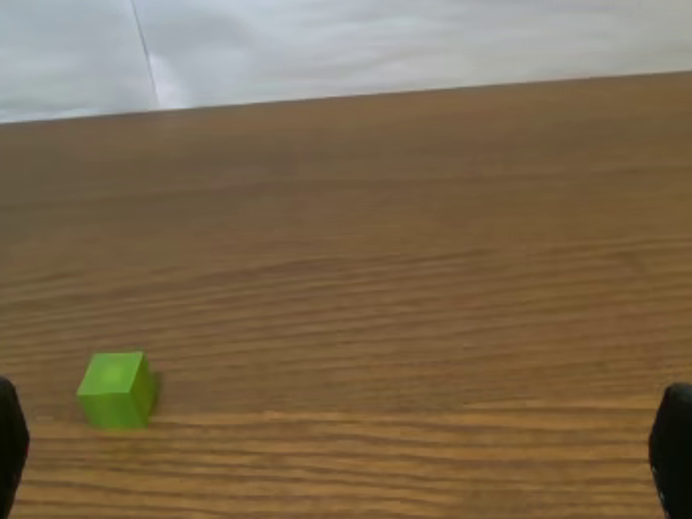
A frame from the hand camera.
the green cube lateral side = left
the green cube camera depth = 305 millimetres
